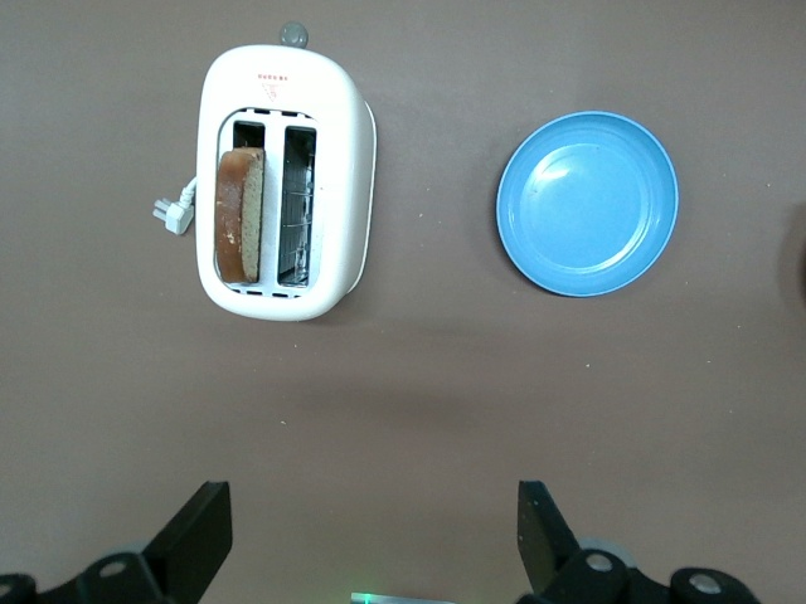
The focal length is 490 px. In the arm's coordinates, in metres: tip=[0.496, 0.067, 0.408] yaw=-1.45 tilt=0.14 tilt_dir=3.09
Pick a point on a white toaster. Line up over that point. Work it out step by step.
White toaster: at (283, 103)
Going straight down, the gripper lands at: (406, 281)
Error right in the picture: about -0.089 m
Error up in the picture: about 0.171 m
Picture right, in the arm's axes = (cos(yaw), sin(yaw)) = (cos(-1.45), sin(-1.45)) = (0.121, -0.993)
Picture up, in the arm's axes = (-sin(yaw), cos(yaw)) = (0.993, 0.121)
Move = error right * picture right + error up * picture up = -0.089 * (0.121, -0.993) + 0.171 * (0.993, 0.121) = (0.159, 0.109) m
Target = tip + move = (0.496, 0.067) + (0.159, 0.109) = (0.655, 0.176) m
Distance to move = sqrt(0.159^2 + 0.109^2) = 0.193 m
Lined up already (within 0.02 m)? 0.193 >= 0.02, so no
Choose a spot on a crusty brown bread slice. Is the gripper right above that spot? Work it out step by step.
Crusty brown bread slice: at (239, 185)
Going straight down, the gripper lands at: (406, 281)
Error right in the picture: about -0.111 m
Error up in the picture: about 0.107 m
Picture right, in the arm's axes = (cos(yaw), sin(yaw)) = (cos(-1.45), sin(-1.45)) = (0.121, -0.993)
Picture up, in the arm's axes = (-sin(yaw), cos(yaw)) = (0.993, 0.121)
Move = error right * picture right + error up * picture up = -0.111 * (0.121, -0.993) + 0.107 * (0.993, 0.121) = (0.093, 0.123) m
Target = tip + move = (0.496, 0.067) + (0.093, 0.123) = (0.589, 0.190) m
Distance to move = sqrt(0.093^2 + 0.123^2) = 0.154 m
Lined up (within 0.02 m)? 0.154 >= 0.02, so no
